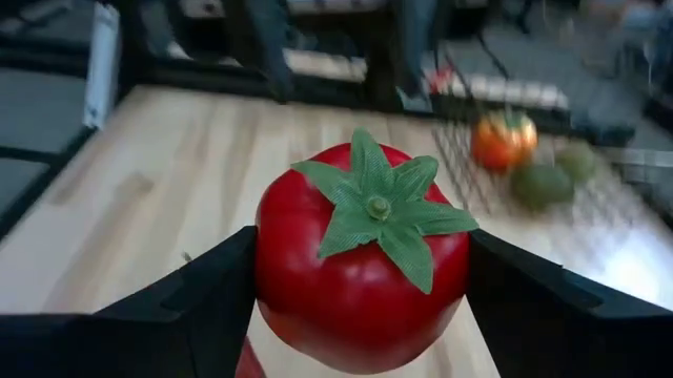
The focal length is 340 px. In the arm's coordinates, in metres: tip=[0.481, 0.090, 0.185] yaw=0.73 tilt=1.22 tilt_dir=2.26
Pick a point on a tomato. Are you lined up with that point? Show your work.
Tomato: at (347, 310)
Going straight down, the gripper lands at: (368, 245)
Gap right in the picture: about -0.009 m
Gap up in the picture: about -0.030 m
Picture right, in the arm's axes = (cos(yaw), sin(yaw)) = (cos(0.73), sin(0.73)) = (0.745, 0.667)
Picture up, in the arm's axes = (-sin(yaw), cos(yaw)) = (-0.667, 0.745)
Move = gap right * picture right + gap up * picture up = -0.009 * (0.745, 0.667) + (-0.030) * (-0.667, 0.745) = (0.013, -0.028) m
New position = tip + move = (0.481, 0.090) + (0.013, -0.028) = (0.494, 0.062) m
Length of the move = sqrt(0.013^2 + (-0.028)^2) = 0.031 m
Lined up (within 0.02 m)? 0.031 >= 0.02, so no
